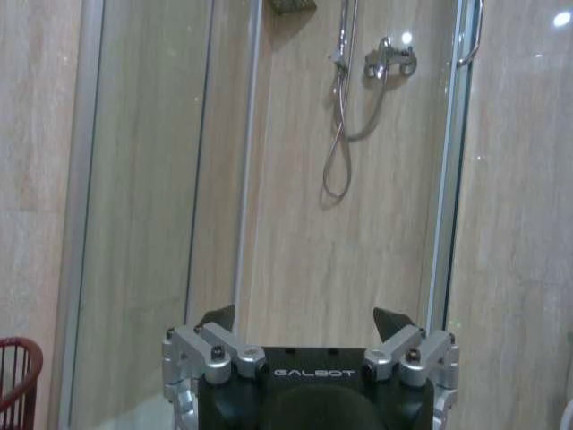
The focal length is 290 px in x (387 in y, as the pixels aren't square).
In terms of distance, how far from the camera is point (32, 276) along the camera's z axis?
0.615m

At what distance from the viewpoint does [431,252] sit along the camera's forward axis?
0.712m

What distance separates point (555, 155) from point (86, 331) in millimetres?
1428

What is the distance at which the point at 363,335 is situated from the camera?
3.750ft

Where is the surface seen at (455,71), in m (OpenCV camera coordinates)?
(0.405, -0.273, 0.709)

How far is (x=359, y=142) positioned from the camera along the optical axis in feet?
3.892

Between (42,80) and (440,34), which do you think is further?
(440,34)

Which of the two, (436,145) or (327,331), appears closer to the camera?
(436,145)

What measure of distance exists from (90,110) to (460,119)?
2.914ft

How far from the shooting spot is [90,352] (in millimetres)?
713

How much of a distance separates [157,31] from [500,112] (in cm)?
113.9

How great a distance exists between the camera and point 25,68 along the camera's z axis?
1.902ft

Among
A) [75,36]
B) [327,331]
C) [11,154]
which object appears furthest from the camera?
[327,331]

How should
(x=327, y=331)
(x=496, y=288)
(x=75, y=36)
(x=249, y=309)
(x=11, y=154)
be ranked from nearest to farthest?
(x=11, y=154) → (x=75, y=36) → (x=496, y=288) → (x=327, y=331) → (x=249, y=309)

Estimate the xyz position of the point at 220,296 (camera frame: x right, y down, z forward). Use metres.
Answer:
(-0.290, 0.239, 1.184)

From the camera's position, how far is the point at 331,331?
119.4cm

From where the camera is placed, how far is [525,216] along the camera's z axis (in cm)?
95.9

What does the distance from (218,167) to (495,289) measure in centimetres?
104.6

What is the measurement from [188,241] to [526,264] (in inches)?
44.87

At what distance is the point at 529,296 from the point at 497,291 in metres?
0.088

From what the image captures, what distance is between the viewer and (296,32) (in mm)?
1328

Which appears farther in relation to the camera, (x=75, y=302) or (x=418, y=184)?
(x=418, y=184)

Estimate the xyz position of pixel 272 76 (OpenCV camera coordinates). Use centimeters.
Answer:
(-8.8, -50.5, 136.4)
